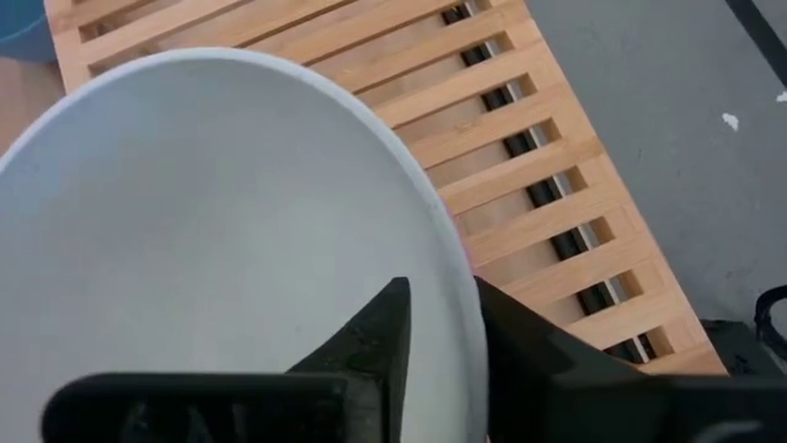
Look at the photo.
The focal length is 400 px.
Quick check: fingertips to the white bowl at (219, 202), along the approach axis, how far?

35 mm.

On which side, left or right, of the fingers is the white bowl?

Left.

